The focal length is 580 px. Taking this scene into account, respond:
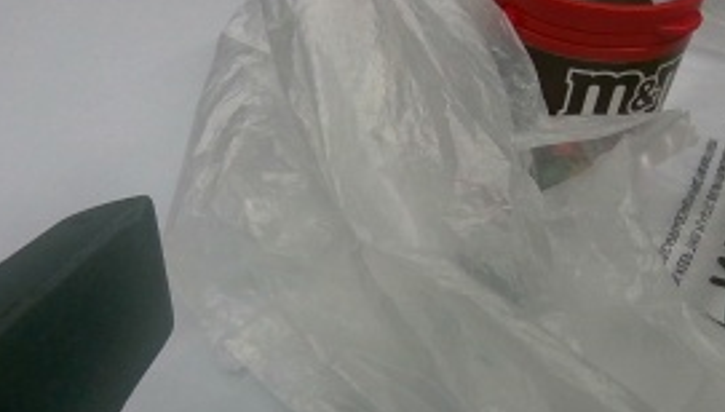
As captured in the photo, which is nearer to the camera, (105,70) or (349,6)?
(349,6)

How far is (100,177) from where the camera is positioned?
218 mm

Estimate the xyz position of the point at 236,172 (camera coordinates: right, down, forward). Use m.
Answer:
(-0.036, -0.010, 0.175)

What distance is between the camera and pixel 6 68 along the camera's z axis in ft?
0.901

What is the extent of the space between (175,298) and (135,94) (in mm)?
118

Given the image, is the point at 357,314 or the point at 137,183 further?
the point at 137,183

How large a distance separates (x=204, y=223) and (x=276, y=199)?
0.027 m

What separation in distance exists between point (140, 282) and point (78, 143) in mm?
175

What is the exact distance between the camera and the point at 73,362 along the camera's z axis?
6.9 cm

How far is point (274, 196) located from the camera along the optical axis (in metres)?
0.170

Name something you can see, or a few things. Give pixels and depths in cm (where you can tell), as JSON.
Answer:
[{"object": "bag", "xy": [405, 284]}, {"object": "red lid", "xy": [597, 14], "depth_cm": 15.0}]

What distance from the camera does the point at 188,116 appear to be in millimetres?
246

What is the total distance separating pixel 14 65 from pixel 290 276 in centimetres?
19.1

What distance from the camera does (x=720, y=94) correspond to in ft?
0.803

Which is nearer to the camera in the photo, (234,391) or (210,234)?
(234,391)

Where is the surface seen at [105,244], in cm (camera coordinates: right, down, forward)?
(-3.3, 0.5, 7.7)

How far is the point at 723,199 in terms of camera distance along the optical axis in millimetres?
198

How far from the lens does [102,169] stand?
22.1cm
